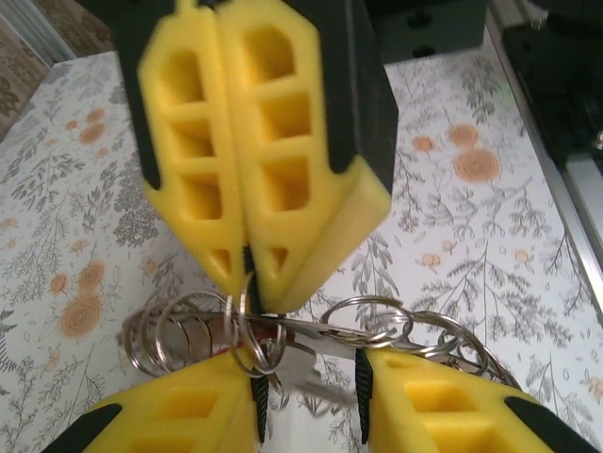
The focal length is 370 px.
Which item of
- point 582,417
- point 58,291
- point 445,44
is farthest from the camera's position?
point 58,291

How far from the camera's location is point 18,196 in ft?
1.56

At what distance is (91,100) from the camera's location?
56.3cm

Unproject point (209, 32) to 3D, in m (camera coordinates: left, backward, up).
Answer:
(0.018, -0.069, 0.037)

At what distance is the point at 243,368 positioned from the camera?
76 millimetres

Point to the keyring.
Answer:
[162,332]

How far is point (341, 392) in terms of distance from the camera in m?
0.26

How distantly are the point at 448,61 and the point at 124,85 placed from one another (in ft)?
1.41

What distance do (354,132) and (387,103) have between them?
0.112ft

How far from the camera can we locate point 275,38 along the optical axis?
0.222 feet

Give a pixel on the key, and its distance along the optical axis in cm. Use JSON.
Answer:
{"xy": [248, 332], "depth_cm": 7.7}

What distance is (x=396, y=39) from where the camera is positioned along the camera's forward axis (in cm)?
10.6

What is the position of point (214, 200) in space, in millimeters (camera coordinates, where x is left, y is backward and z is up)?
(21, -86, 6)

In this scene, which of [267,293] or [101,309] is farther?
[101,309]

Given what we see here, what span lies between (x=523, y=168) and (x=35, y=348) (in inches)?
18.87

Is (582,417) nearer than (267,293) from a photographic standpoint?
No

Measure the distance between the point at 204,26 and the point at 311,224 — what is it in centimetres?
4.2

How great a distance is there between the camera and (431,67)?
16.61 inches

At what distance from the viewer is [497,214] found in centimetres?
30.7
